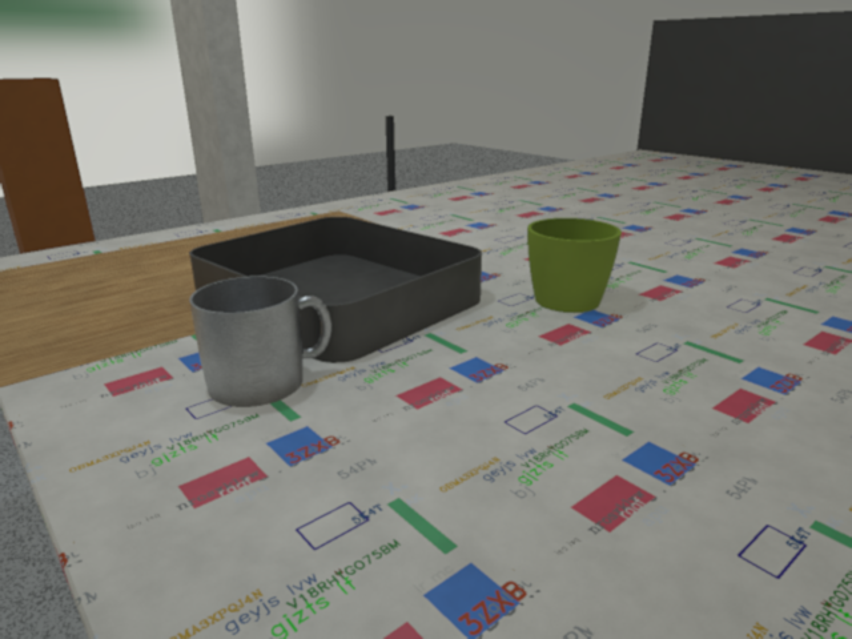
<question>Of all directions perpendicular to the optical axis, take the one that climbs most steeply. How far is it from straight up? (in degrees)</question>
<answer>23</answer>
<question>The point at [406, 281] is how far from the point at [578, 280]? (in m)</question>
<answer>0.244</answer>
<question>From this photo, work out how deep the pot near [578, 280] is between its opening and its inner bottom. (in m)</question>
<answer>0.093</answer>
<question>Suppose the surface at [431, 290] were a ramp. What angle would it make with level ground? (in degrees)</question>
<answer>90</answer>
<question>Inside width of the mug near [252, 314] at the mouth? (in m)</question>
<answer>0.091</answer>
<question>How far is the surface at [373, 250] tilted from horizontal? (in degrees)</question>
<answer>90</answer>
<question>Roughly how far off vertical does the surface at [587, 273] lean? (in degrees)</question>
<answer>9</answer>
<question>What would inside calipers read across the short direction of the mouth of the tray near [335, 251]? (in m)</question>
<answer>0.259</answer>
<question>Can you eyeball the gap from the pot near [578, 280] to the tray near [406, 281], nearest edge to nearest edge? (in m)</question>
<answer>0.057</answer>
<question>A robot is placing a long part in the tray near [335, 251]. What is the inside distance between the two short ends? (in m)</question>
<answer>0.297</answer>
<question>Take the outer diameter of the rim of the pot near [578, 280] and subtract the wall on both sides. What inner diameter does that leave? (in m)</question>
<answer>0.105</answer>
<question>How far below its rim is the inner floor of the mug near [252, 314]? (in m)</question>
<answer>0.085</answer>
